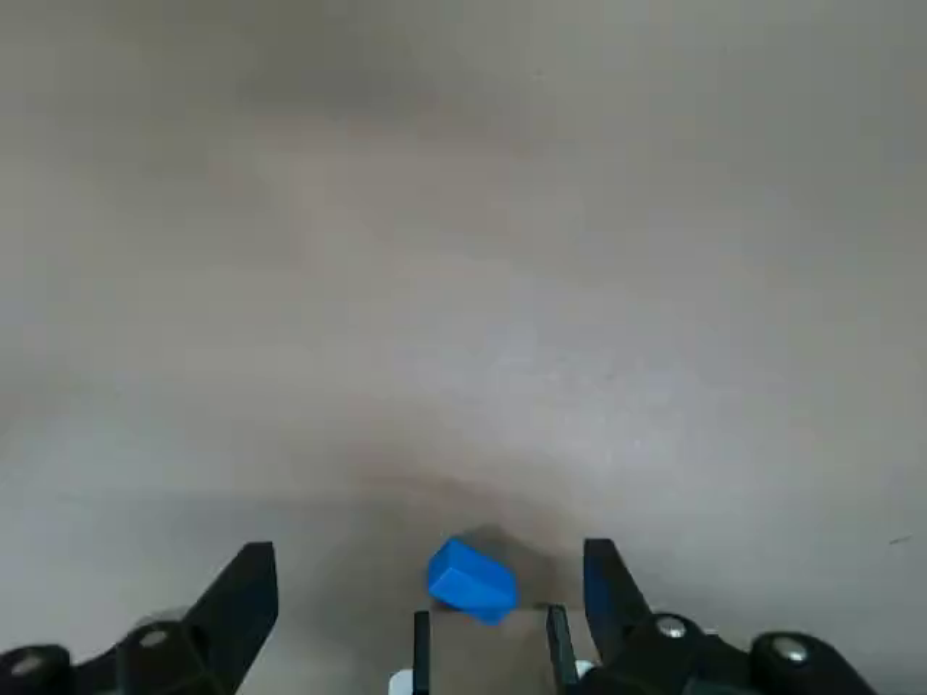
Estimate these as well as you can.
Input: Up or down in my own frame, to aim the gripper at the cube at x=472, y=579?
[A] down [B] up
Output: A
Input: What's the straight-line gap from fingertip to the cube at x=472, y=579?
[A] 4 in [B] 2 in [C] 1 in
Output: A
